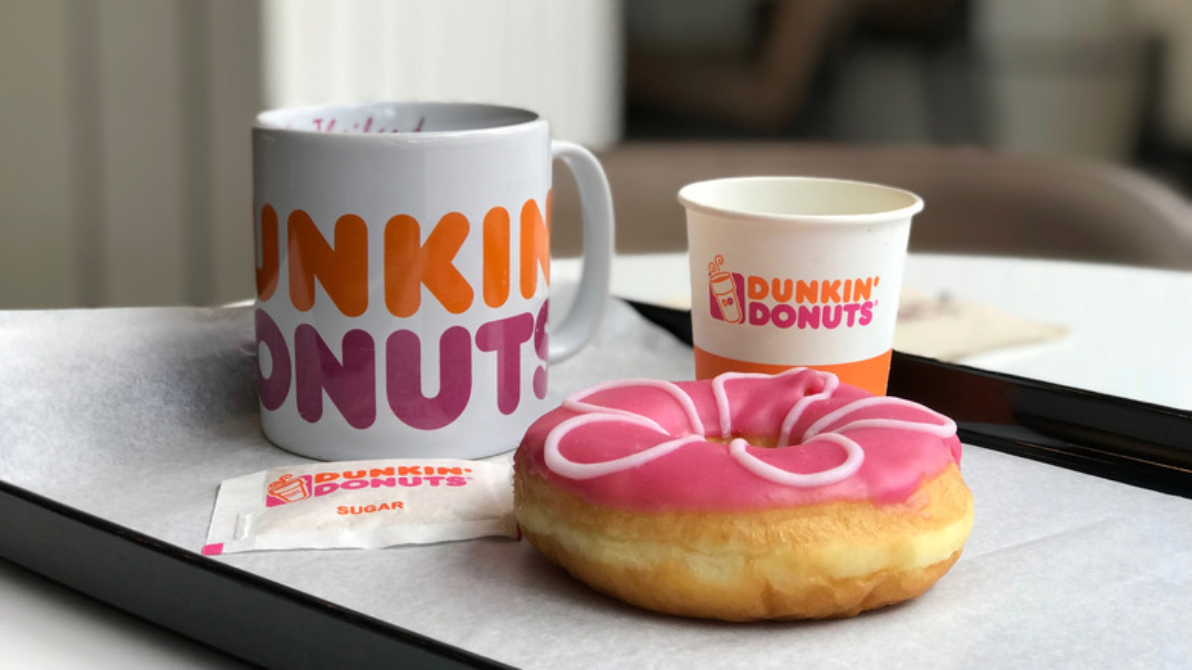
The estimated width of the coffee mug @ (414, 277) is 3.6 inches.
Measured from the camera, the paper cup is 20.3 inches away.
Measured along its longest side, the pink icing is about 3.9 inches.
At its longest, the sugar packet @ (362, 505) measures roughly 2.9 inches.
